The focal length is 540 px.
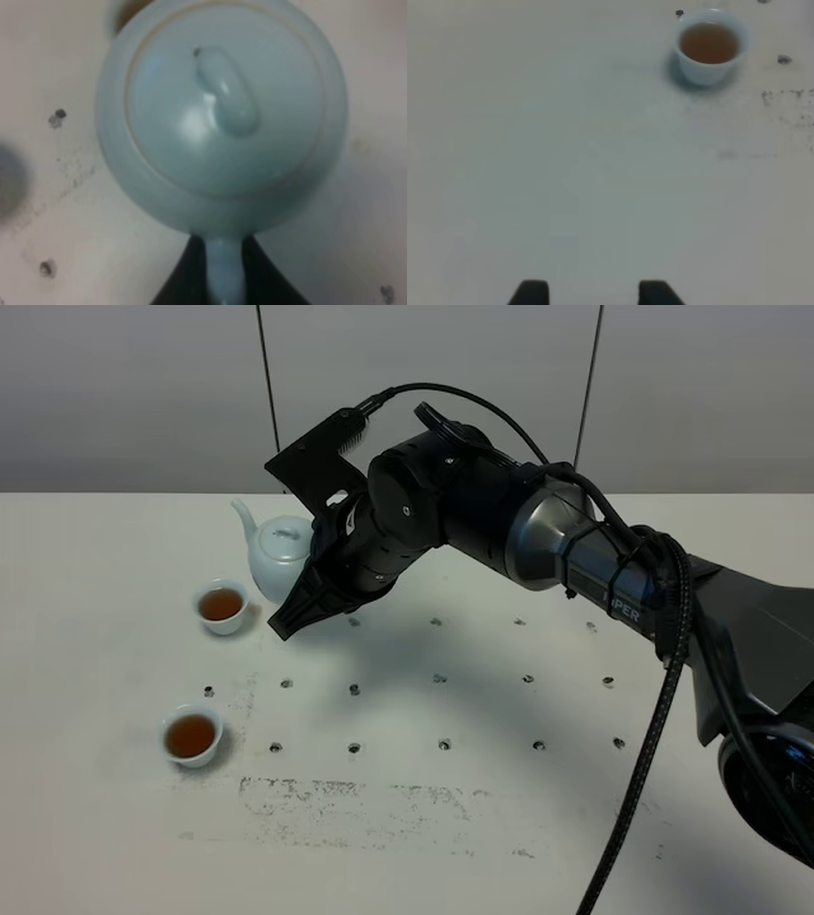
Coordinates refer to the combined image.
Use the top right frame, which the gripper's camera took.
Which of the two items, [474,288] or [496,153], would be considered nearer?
[474,288]

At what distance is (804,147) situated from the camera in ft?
1.306

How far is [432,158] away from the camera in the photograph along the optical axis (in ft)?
1.291

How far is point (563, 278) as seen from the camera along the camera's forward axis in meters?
0.344

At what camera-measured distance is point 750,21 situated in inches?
18.39

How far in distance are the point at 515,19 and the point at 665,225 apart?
230 millimetres

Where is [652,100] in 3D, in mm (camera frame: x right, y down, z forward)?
(32, -41, 422)

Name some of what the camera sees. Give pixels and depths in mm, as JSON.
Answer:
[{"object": "filled cup", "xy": [709, 44], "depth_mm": 423}]

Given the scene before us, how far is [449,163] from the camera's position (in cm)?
39.2

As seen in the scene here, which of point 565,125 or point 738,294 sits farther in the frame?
point 565,125

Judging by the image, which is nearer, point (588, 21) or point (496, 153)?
point (496, 153)

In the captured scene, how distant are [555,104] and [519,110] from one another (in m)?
0.028

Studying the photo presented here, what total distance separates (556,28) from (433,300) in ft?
0.810

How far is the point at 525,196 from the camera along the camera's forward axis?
0.376m

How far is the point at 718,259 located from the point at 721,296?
2.4 centimetres

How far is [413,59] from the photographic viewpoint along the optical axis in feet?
1.463

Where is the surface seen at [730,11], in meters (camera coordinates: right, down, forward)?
(0.102, -0.121, 0.474)

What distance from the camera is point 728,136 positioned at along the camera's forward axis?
1.323 feet
